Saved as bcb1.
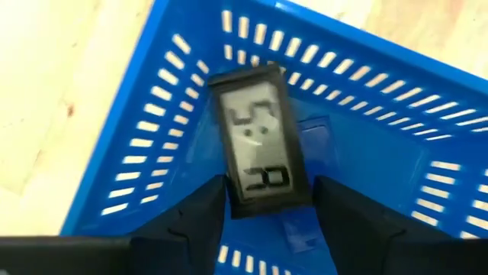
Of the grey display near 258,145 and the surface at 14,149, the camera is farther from the surface at 14,149.
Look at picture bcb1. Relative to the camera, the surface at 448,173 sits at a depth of 12.1cm.
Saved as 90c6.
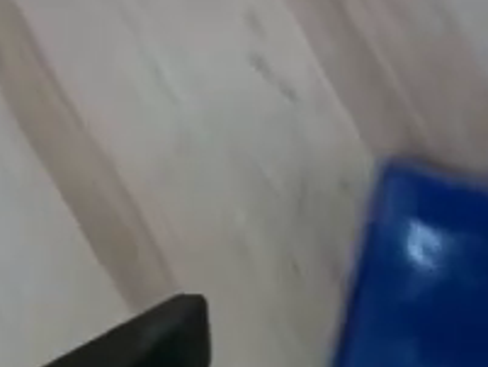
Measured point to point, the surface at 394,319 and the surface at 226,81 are 4.6cm apart.
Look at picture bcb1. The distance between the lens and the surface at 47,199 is 14.3cm.
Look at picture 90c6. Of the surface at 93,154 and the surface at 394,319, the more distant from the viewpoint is the surface at 93,154.
